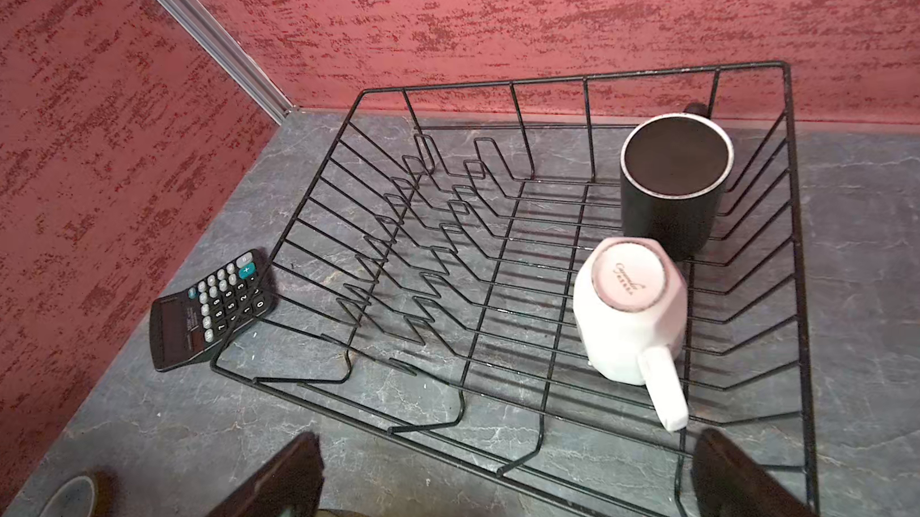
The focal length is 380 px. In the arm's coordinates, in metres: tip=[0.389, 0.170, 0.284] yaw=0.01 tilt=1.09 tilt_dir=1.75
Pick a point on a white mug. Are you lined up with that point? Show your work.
White mug: at (630, 294)
Spot straight below the gripper: (603, 494)
Error right in the picture: about 0.045 m
Error up in the picture: about 0.095 m
Picture right, in the arm's axes = (cos(yaw), sin(yaw)) = (cos(0.01), sin(0.01)) = (1.000, 0.010)
Picture up, in the arm's axes = (-sin(yaw), cos(yaw)) = (-0.010, 1.000)
Move = error right * picture right + error up * picture up = 0.045 * (1.000, 0.010) + 0.095 * (-0.010, 1.000) = (0.044, 0.095) m
New position = tip + move = (0.389, 0.170) + (0.044, 0.095) = (0.433, 0.265) m
Distance to move = sqrt(0.044^2 + 0.095^2) = 0.105 m
Lined up (within 0.02 m)? 0.105 >= 0.02, so no
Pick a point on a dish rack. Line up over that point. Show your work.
Dish rack: at (418, 337)
Spot straight below the gripper: (603, 494)
Error right in the picture: about -0.175 m
Error up in the picture: about 0.140 m
Picture right, in the arm's axes = (cos(yaw), sin(yaw)) = (cos(0.01), sin(0.01)) = (1.000, 0.010)
Picture up, in the arm's axes = (-sin(yaw), cos(yaw)) = (-0.010, 1.000)
Move = error right * picture right + error up * picture up = -0.175 * (1.000, 0.010) + 0.140 * (-0.010, 1.000) = (-0.176, 0.138) m
New position = tip + move = (0.389, 0.170) + (-0.176, 0.138) = (0.213, 0.308) m
Distance to move = sqrt((-0.176)^2 + 0.138^2) = 0.224 m
Lined up already (within 0.02 m)? 0.224 >= 0.02, so no
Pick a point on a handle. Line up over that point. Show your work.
Handle: at (656, 360)
Spot straight below the gripper: (603, 494)
Error right in the picture: about 0.054 m
Error up in the picture: about 0.064 m
Picture right, in the arm's axes = (cos(yaw), sin(yaw)) = (cos(0.01), sin(0.01)) = (1.000, 0.010)
Picture up, in the arm's axes = (-sin(yaw), cos(yaw)) = (-0.010, 1.000)
Move = error right * picture right + error up * picture up = 0.054 * (1.000, 0.010) + 0.064 * (-0.010, 1.000) = (0.053, 0.065) m
New position = tip + move = (0.389, 0.170) + (0.053, 0.065) = (0.442, 0.235) m
Distance to move = sqrt(0.053^2 + 0.065^2) = 0.084 m
Lined up already (within 0.02 m)? 0.084 >= 0.02, so no
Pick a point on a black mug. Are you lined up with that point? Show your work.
Black mug: at (675, 150)
Spot straight below the gripper: (603, 494)
Error right in the picture: about 0.100 m
Error up in the picture: about 0.209 m
Picture right, in the arm's axes = (cos(yaw), sin(yaw)) = (cos(0.01), sin(0.01)) = (1.000, 0.010)
Picture up, in the arm's axes = (-sin(yaw), cos(yaw)) = (-0.010, 1.000)
Move = error right * picture right + error up * picture up = 0.100 * (1.000, 0.010) + 0.209 * (-0.010, 1.000) = (0.098, 0.210) m
New position = tip + move = (0.389, 0.170) + (0.098, 0.210) = (0.487, 0.380) m
Distance to move = sqrt(0.098^2 + 0.210^2) = 0.232 m
Lined up (within 0.02 m)? 0.232 >= 0.02, so no
